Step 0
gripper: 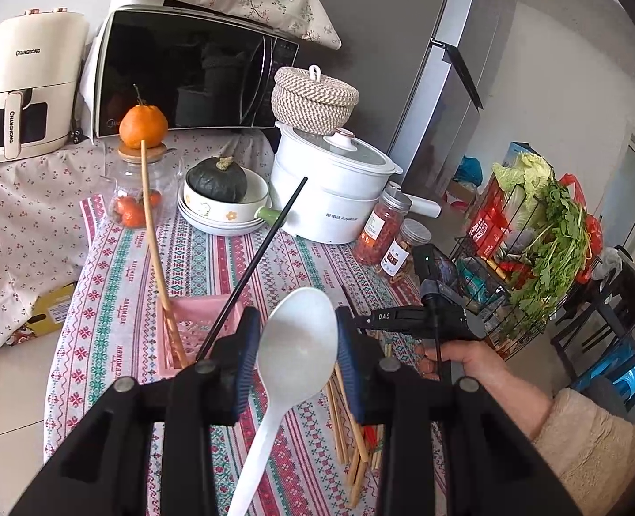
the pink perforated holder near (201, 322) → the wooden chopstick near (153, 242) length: 94mm.
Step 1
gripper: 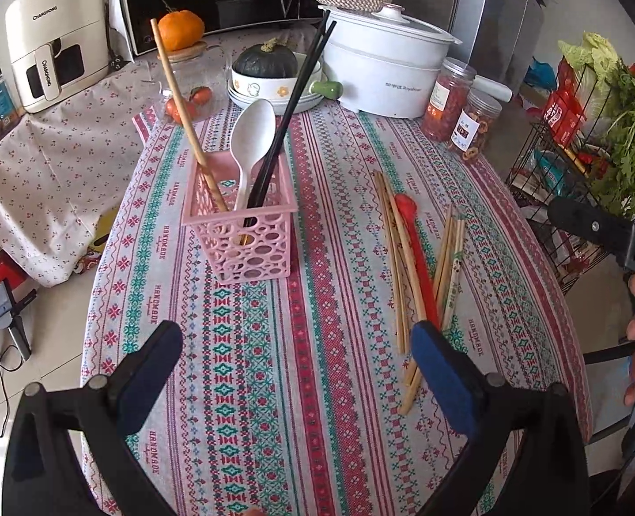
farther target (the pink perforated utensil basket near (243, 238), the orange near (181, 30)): The orange.
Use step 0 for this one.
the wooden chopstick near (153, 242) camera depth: 176mm.
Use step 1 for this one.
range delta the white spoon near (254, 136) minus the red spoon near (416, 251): -92mm.
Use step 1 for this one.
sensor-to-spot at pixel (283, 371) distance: 207mm.
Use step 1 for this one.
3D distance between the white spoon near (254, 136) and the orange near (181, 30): 285mm.
